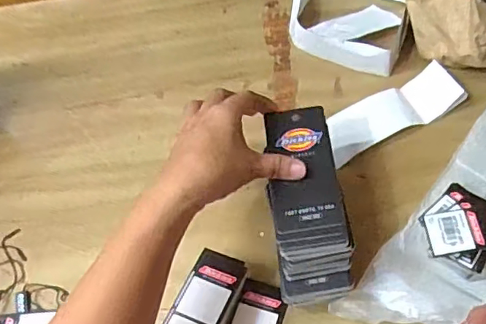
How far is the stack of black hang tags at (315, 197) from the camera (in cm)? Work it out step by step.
Edges: (294, 109), (322, 301)
Real size ≈ 14.9 cm
Size in pixels = sqrt((322 - 294)^2 + (301 - 109)^2) = 194 px
Focal length ≈ 530 px
Depth = focal length * real size / size in pixels = 530 * 14.9 / 194 = 40.7 cm
